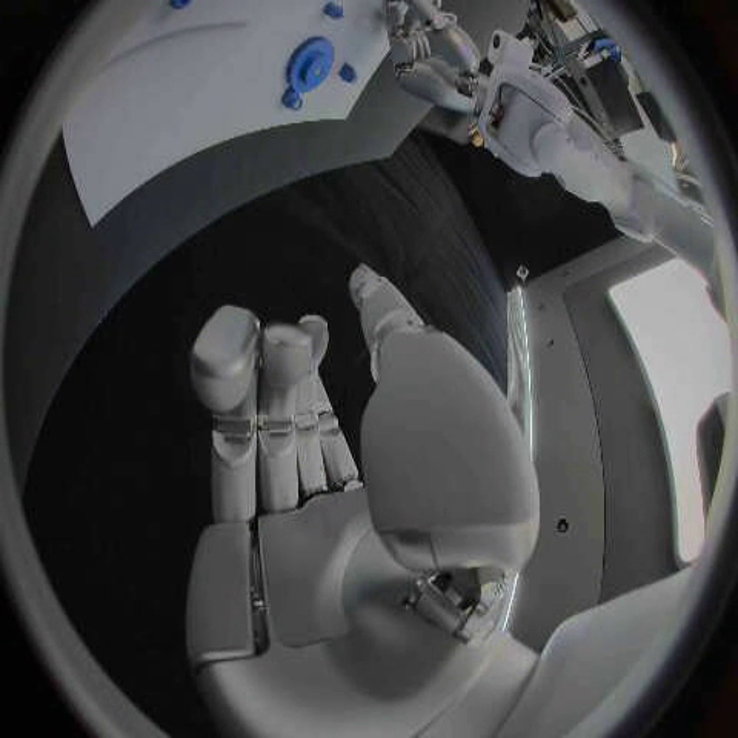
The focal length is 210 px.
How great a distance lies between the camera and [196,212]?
19.0 cm

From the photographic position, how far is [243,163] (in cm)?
19.7

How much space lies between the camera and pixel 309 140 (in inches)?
10.34

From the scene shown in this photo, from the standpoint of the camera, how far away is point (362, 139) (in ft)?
1.219

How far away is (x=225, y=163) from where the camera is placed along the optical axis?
17.2 centimetres

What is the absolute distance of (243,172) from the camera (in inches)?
8.32

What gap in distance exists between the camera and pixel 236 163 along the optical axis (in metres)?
0.186

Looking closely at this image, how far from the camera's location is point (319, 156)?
1.051 feet

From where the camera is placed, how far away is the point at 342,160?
399 mm
